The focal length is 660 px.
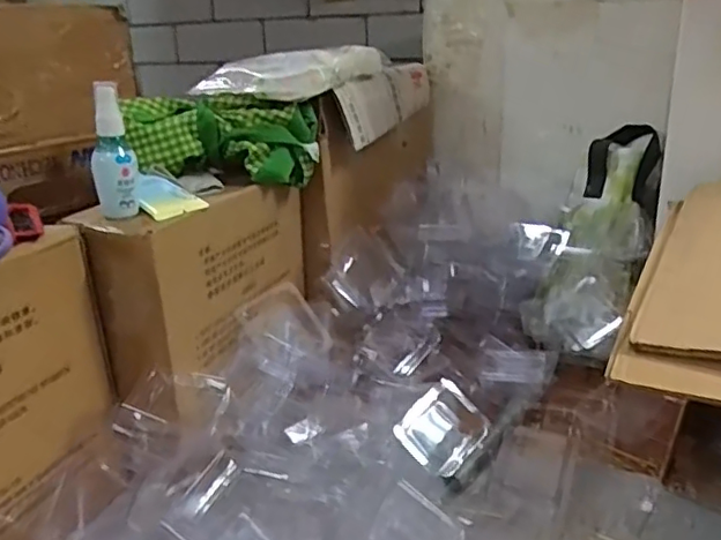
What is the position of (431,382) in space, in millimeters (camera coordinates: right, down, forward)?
(77, 122, 716)

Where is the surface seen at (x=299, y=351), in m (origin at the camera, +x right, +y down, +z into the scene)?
(-0.064, 0.086, 0.695)

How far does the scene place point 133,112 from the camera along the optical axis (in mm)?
734

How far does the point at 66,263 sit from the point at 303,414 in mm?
268

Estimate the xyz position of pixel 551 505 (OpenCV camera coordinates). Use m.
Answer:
(0.179, 0.222, 0.621)

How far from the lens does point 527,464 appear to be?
2.205 ft

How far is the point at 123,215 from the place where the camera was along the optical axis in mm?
624

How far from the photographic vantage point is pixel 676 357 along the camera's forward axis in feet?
1.657

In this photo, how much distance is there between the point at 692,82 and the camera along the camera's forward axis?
800 millimetres

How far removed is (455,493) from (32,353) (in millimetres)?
403

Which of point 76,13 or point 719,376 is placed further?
point 76,13

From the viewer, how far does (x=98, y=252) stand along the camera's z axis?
604mm

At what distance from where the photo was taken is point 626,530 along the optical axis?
1.945ft

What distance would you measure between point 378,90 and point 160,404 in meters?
0.487

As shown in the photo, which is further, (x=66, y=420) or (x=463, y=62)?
(x=463, y=62)

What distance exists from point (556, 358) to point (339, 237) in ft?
0.991

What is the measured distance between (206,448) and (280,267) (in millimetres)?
264

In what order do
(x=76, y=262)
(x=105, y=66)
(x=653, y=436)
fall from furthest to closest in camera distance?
(x=105, y=66), (x=653, y=436), (x=76, y=262)

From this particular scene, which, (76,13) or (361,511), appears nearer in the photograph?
(361,511)

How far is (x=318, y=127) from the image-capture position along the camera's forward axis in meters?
0.793

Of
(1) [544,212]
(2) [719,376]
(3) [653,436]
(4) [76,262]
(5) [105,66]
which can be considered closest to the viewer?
(2) [719,376]

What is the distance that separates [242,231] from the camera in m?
0.712

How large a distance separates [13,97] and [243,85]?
9.97 inches
